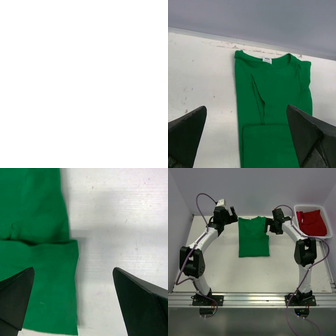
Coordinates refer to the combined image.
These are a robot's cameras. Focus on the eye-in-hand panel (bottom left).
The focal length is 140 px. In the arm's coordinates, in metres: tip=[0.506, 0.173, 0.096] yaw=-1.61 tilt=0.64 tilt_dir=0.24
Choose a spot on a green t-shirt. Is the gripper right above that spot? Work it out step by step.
Green t-shirt: pixel (12, 210)
Where the gripper would land: (83, 252)
Offset right in the image ≈ -0.116 m
Offset up in the image ≈ 0.067 m
Image right, in the arm's axes = (cos(yaw), sin(yaw)) = (cos(-1.61), sin(-1.61)) = (-0.039, -0.999)
Image up, in the arm's axes = (-sin(yaw), cos(yaw)) = (0.999, -0.039)
Move = offset right · image right + offset up · image up = -0.116 · (-0.039, -0.999) + 0.067 · (0.999, -0.039) = (0.071, 0.113) m
Goal = tip + move = (0.506, 0.173) + (0.071, 0.113) = (0.577, 0.286) m
Length of the move = √(0.071² + 0.113²) = 0.133 m
Lined up (within 0.02 m)? 0.133 ≥ 0.02, so no
